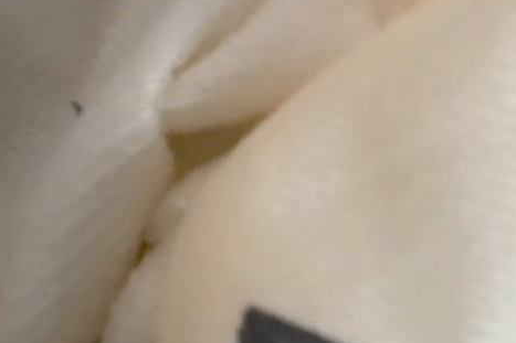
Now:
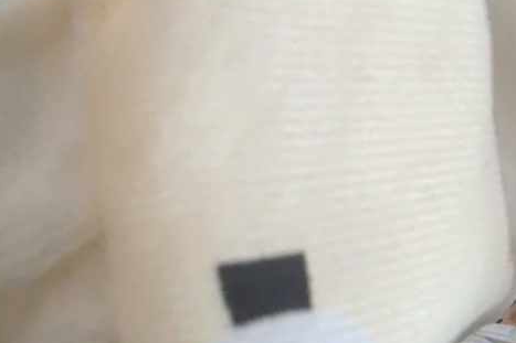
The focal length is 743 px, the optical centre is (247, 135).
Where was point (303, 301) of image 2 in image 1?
moved
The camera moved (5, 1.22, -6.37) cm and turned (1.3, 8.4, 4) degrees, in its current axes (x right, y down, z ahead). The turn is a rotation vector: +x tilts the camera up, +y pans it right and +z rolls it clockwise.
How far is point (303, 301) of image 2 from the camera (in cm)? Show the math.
Match in image 1: it moved, so can't triangulate
Depth ≈ 8.1 cm
